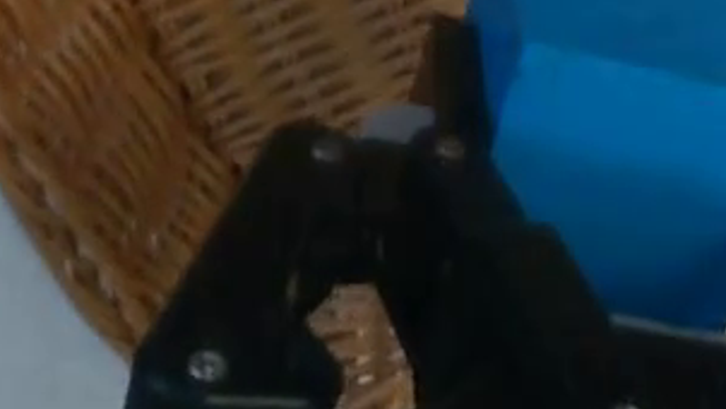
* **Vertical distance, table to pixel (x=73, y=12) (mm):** 29
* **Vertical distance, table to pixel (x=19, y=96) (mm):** 56
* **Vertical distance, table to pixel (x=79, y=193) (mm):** 56
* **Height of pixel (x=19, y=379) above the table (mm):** 0
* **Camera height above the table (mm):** 359
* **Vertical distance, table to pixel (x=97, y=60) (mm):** 31
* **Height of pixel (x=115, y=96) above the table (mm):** 31
